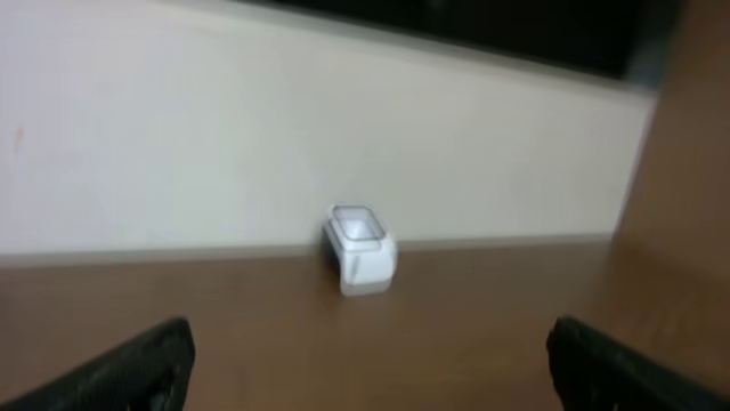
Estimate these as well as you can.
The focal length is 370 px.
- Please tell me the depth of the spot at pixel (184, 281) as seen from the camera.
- roughly 49.9 centimeters
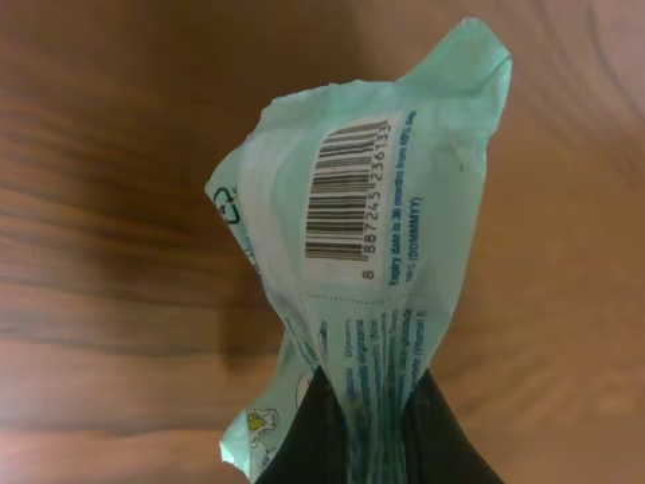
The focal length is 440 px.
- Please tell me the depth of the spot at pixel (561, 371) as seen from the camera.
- roughly 29.9 centimeters
